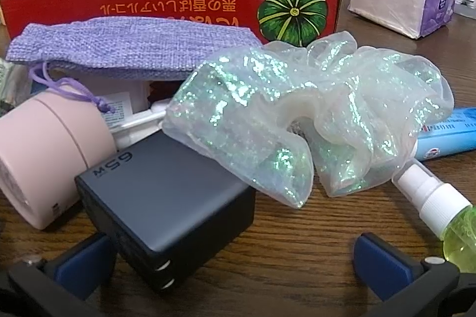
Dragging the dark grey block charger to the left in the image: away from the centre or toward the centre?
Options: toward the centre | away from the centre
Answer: away from the centre
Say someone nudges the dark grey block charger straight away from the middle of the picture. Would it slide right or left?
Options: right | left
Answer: left
